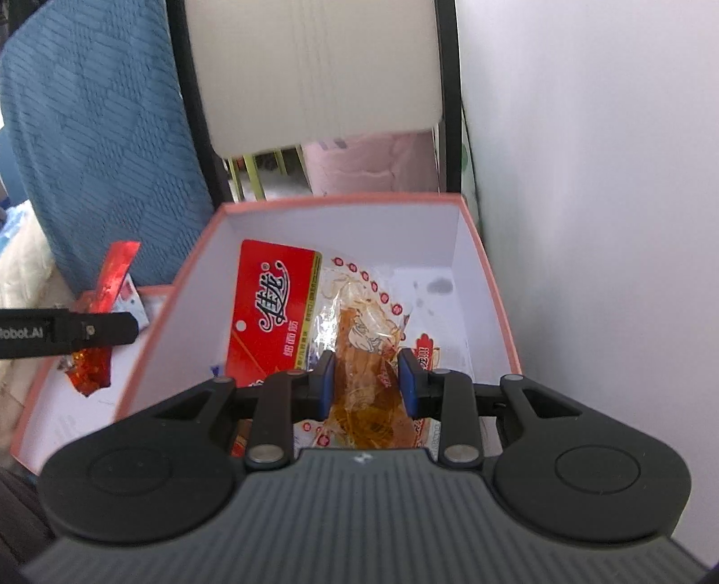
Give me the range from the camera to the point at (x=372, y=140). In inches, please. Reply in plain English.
32.6 in, roughly.
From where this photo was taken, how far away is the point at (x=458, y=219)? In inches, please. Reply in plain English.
Estimated at 14.7 in.
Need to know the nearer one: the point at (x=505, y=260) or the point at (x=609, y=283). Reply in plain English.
Closer: the point at (x=609, y=283)
